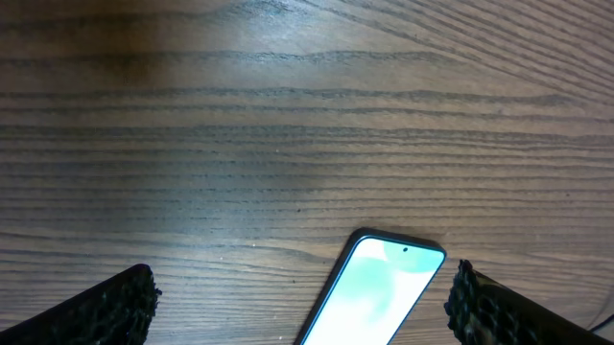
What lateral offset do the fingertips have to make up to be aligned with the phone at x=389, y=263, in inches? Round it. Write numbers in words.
Right two inches
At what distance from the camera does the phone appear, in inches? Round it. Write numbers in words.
Eight inches
